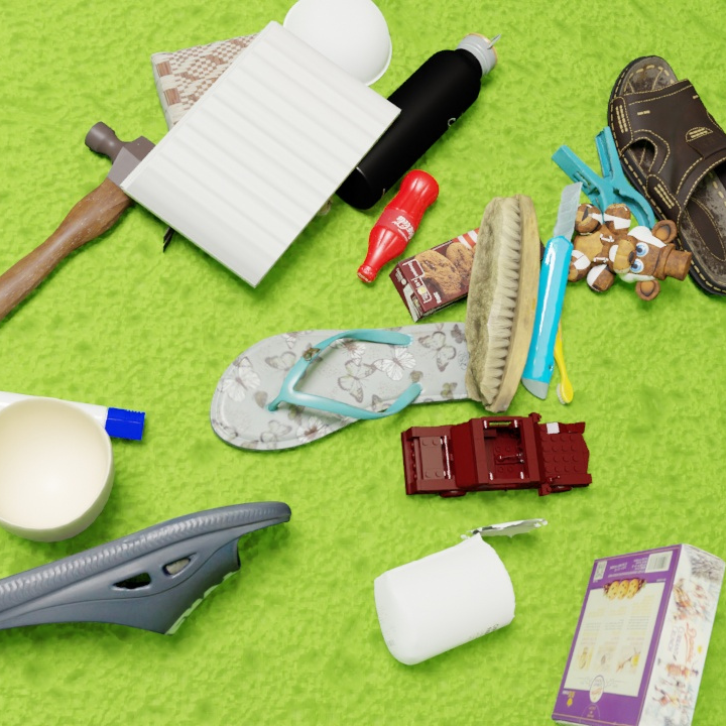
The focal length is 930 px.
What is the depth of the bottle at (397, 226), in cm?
84.9
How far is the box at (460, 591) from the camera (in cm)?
75.5
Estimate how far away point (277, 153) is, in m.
0.79
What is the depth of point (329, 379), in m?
0.77
